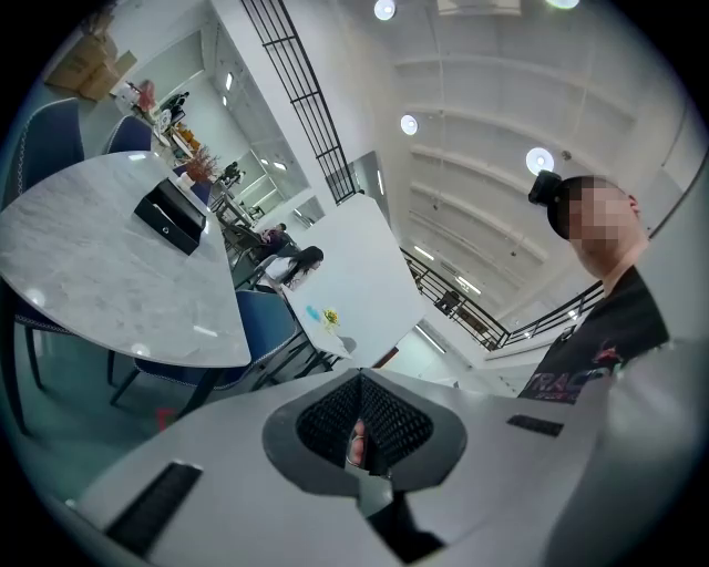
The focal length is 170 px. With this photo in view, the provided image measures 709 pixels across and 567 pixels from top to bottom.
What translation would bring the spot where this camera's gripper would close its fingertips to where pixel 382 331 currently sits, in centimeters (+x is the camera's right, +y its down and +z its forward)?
(42.9, 70.3, 260.3)

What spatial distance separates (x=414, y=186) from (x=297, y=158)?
3983mm

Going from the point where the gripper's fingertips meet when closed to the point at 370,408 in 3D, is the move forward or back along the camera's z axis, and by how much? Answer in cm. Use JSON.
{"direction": "back", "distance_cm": 2.0}

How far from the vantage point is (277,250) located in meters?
3.199

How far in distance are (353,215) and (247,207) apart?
160.20 inches

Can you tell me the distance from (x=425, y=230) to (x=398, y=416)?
7.149 m

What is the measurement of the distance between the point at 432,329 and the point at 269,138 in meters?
6.276

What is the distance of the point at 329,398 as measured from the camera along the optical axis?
0.076 metres

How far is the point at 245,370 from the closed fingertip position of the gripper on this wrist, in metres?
0.565

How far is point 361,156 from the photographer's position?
4047 millimetres

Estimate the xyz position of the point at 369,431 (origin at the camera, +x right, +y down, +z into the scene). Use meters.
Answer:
(0.008, 0.093, 0.087)

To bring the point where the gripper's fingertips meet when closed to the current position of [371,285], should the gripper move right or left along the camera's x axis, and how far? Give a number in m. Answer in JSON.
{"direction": "right", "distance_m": 0.268}

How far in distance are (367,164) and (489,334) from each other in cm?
599.1

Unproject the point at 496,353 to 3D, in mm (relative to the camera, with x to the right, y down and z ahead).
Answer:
(2952, 1425, 2782)

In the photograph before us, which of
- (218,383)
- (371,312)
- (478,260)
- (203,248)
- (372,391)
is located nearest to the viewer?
(372,391)

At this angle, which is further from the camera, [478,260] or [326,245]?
[478,260]

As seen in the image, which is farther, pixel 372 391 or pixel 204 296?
pixel 204 296

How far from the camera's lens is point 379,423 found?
3.18 inches

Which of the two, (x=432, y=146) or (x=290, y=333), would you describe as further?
(x=432, y=146)

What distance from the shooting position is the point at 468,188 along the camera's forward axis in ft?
12.769

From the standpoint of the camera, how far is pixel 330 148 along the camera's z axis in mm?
3466

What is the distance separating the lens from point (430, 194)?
16.227 feet

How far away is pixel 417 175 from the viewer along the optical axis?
16.105 ft

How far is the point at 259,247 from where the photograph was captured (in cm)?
300.7

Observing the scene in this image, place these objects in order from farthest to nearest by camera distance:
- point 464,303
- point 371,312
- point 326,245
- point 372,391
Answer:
point 464,303 → point 326,245 → point 371,312 → point 372,391

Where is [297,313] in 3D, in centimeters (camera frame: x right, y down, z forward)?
(-43.7, 20.6, 119.7)

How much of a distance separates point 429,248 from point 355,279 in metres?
5.011
